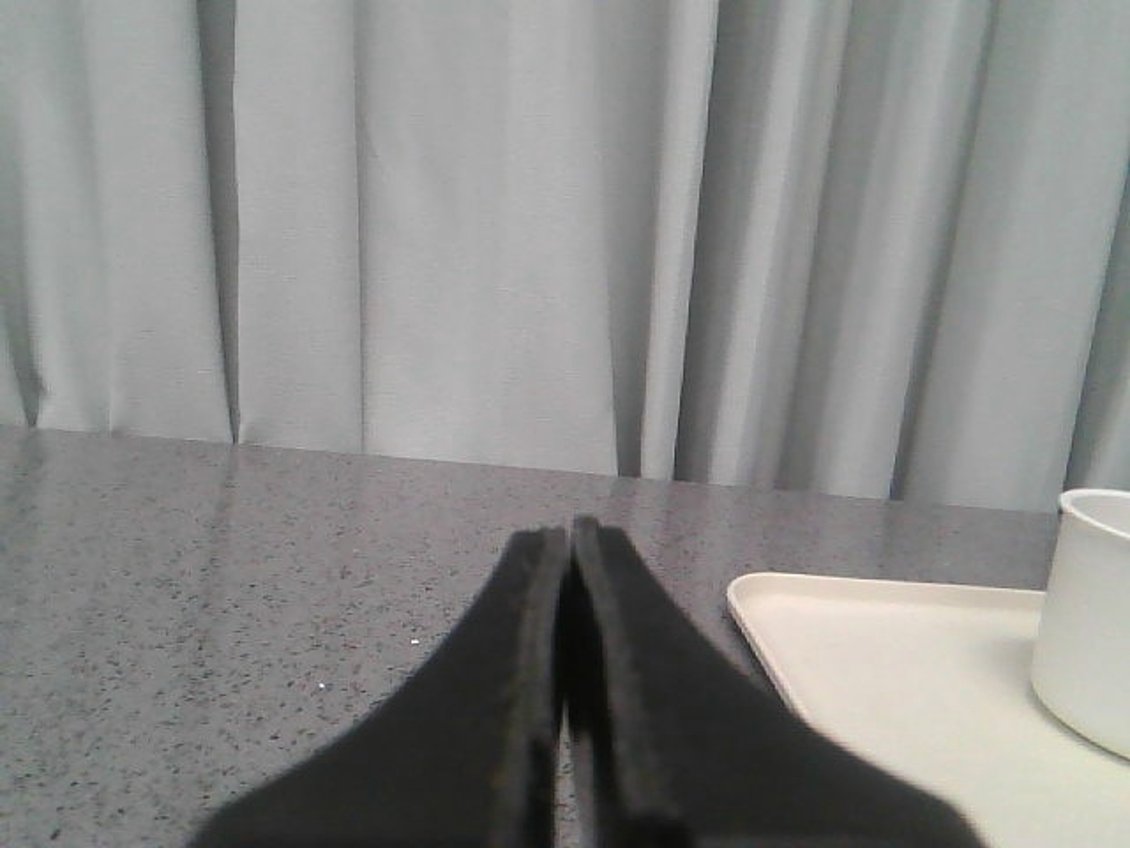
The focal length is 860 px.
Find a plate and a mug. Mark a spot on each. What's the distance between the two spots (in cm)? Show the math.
Plate: pixel (883, 663), depth ≈ 39.0 cm
Mug: pixel (1086, 610), depth ≈ 33.7 cm
Gap across the image ≈ 7.0 cm
Depth gap = 39.0 − 33.7 = 5.3 cm
Distance = √(gap across the image² + depth gap²) = √(7.0² + 5.3²) = 8.8 cm
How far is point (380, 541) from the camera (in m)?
0.478
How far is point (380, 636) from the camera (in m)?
0.373
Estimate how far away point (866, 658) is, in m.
0.394
